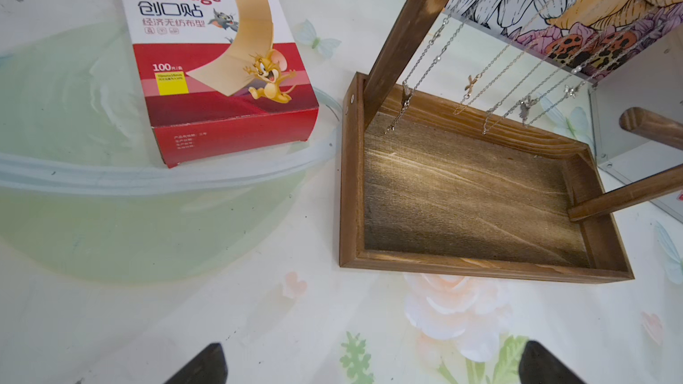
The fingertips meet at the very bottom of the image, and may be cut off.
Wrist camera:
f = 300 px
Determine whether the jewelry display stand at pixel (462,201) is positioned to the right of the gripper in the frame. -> Yes
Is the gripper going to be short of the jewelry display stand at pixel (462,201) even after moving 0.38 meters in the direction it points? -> No
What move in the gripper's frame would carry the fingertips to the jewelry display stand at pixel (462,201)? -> Right 0.084 meters, down 0.054 meters, forward 0.199 meters
